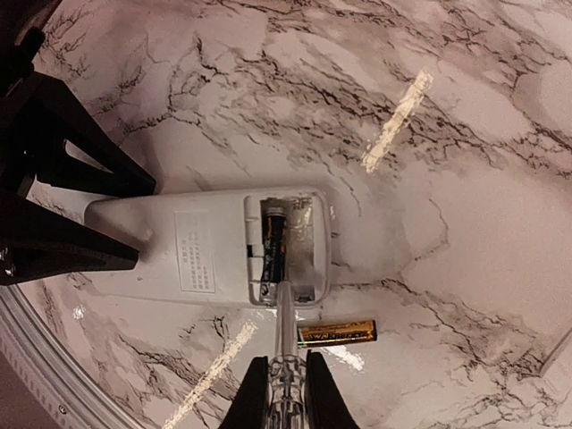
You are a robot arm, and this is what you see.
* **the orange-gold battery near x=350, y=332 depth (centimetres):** 13
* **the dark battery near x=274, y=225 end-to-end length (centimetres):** 3
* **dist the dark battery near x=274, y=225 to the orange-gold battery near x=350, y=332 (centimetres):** 6
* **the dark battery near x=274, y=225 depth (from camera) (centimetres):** 13
